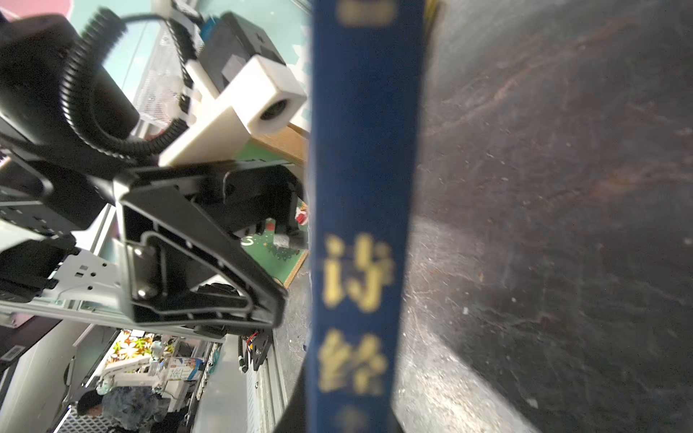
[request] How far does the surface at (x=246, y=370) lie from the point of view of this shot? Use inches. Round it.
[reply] From where the picture was taken, the surface at (x=246, y=370) is about 20in away.
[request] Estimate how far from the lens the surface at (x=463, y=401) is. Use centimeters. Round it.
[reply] Seen from the camera, the surface at (x=463, y=401) lies at a depth of 15cm.
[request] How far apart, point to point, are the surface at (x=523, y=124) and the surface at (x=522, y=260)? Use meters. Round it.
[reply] The surface at (x=523, y=124) and the surface at (x=522, y=260) are 0.10m apart.
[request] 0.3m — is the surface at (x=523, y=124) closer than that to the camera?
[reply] Yes
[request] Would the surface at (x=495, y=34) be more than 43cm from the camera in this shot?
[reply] No
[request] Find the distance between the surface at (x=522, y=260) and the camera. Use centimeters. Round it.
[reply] Measured from the camera, the surface at (x=522, y=260) is 15cm away.
